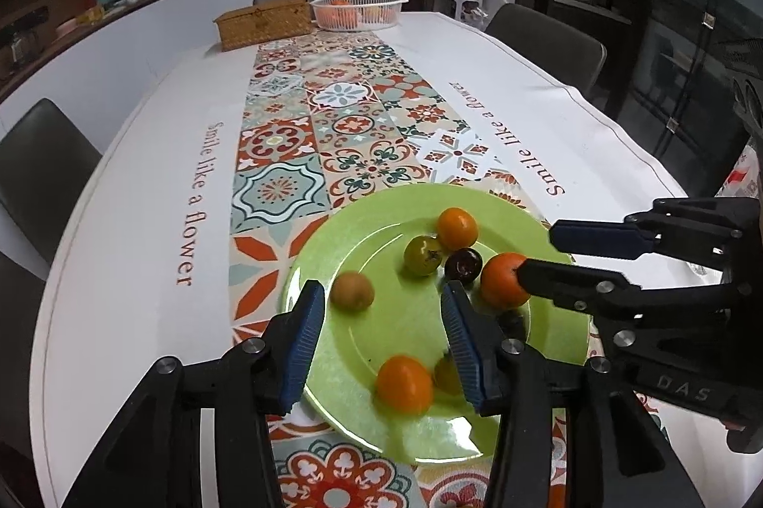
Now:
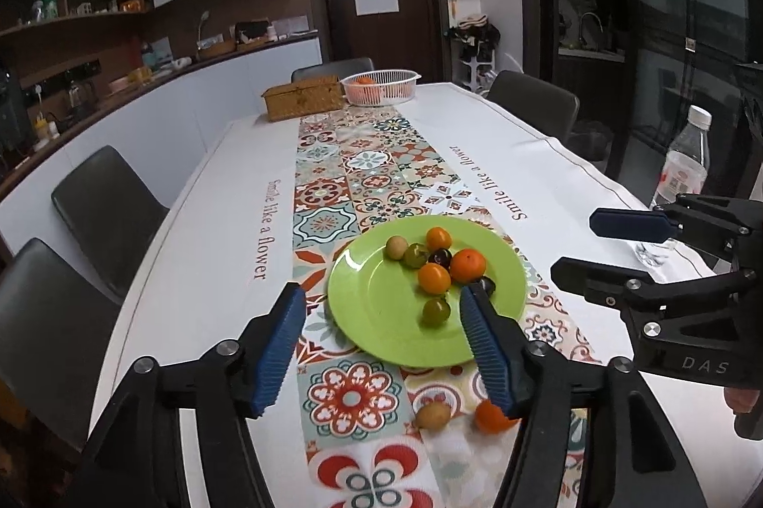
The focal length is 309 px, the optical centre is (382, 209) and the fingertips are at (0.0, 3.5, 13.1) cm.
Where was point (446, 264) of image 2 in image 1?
[473, 277]
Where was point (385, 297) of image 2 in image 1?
[377, 335]
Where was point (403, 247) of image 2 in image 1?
[403, 243]
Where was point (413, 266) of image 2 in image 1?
[420, 276]
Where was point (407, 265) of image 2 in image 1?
[411, 275]
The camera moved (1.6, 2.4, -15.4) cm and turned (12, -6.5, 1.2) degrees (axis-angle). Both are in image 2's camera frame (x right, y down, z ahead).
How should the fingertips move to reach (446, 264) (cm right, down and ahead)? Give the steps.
Match in image 1: (473, 277)
Lens distortion: small
Without the rotation = (473, 277) rotated by (-12, 6.5, -1.2) degrees = (523, 351)
Shift in y = 351 - 264 = 87 px
Pixels from centre = 351 - 209 = 142 px
Depth = (focal length × move down - pixels from centre × move ahead) / shift = (309 × 2.4 - 142 × (-15.4)) / 87 = (741.6 - (-2186.8)) / 87 = 2928.4 / 87 = 33.7 cm
Right of the camera ≈ 7.2 cm
Down from the camera ≈ 6.2 cm
Offset = (right, down, depth) - fingertips = (7.2, 6.2, 33.7) - (0.0, 3.5, 13.1) = (7.2, 2.7, 20.6) cm
Would the fingertips close on that exact spot? no
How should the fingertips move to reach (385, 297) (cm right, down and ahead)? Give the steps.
Match in image 1: (377, 335)
Lens distortion: small
Without the rotation = (377, 335) rotated by (-12, 6.5, -1.2) degrees = (418, 420)
Shift in y = 420 - 297 = 123 px
Pixels from centre = 420 - 209 = 211 px
Depth = (focal length × move down - pixels from centre × move ahead) / shift = (309 × 2.4 - 211 × (-15.4)) / 123 = (741.6 - (-3249.4)) / 123 = 3991 / 123 = 32.4 cm
Right of the camera ≈ 0.3 cm
Down from the camera ≈ 9.5 cm
Offset = (right, down, depth) - fingertips = (0.3, 9.5, 32.4) - (0.0, 3.5, 13.1) = (0.3, 6.0, 19.3) cm
Would the fingertips close on that exact spot? no
